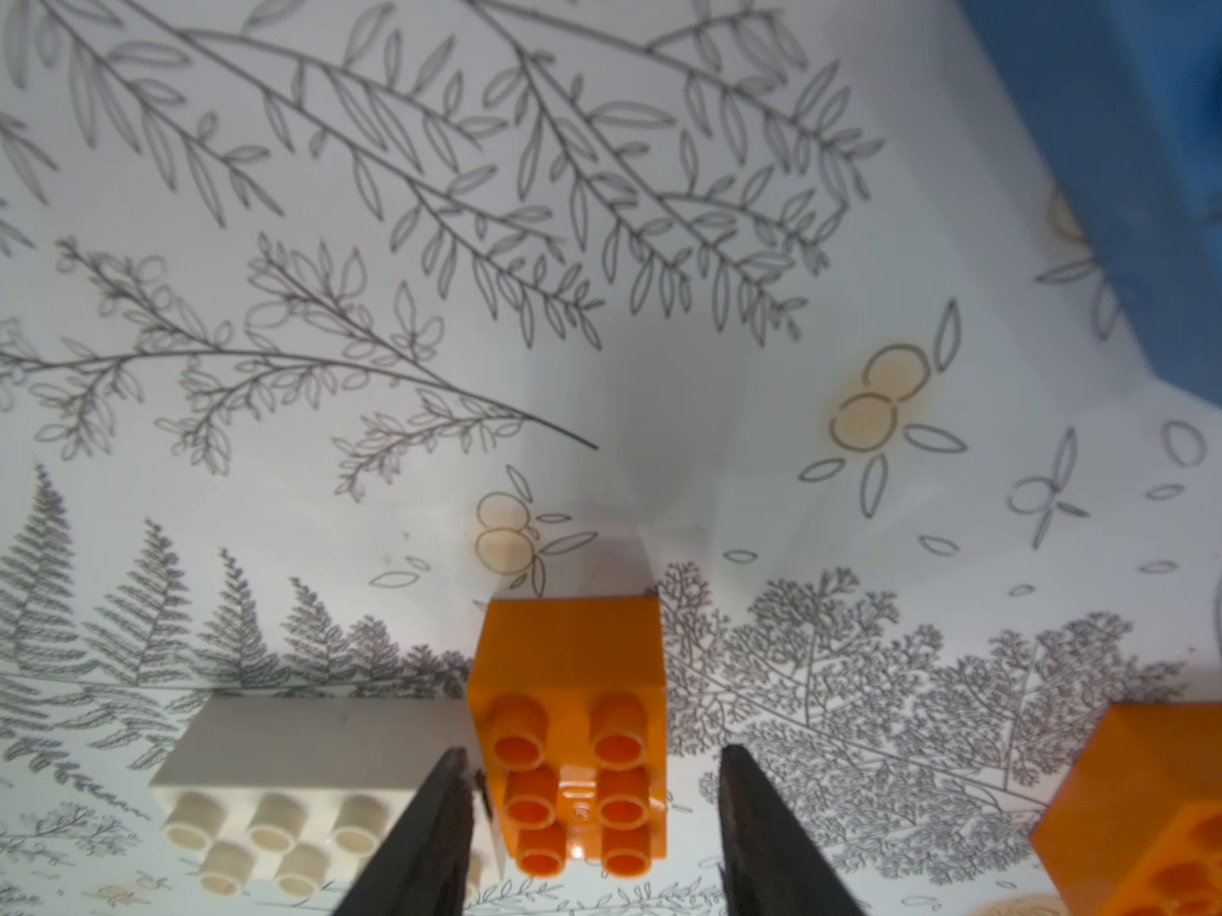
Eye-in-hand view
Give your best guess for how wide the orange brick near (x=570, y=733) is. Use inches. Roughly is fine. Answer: 1 inch
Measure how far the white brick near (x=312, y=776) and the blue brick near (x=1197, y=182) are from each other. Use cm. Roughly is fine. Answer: 14 centimeters
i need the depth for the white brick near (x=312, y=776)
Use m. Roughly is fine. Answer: 0.10 meters
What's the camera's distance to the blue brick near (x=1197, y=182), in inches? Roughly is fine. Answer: 2 inches
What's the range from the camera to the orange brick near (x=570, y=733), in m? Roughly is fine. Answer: 0.09 meters
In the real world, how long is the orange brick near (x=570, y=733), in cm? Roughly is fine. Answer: 5 centimeters
